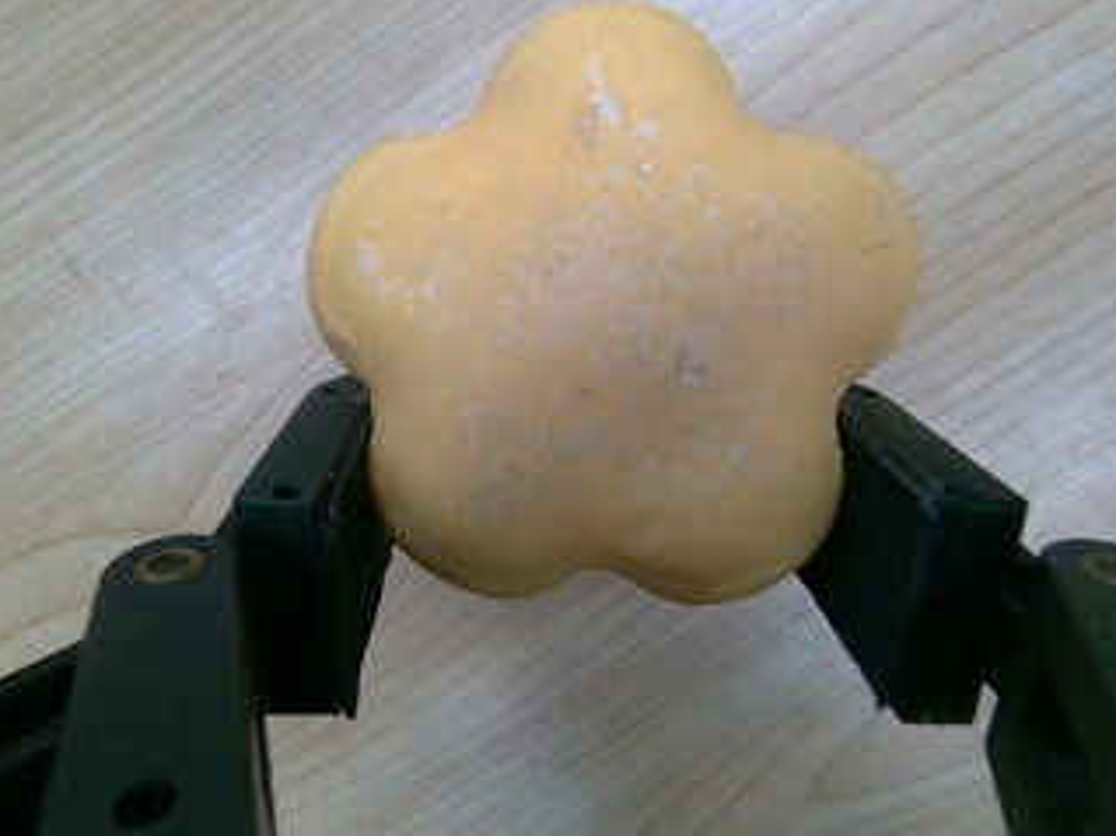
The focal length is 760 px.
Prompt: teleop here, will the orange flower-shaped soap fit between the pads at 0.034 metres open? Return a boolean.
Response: False

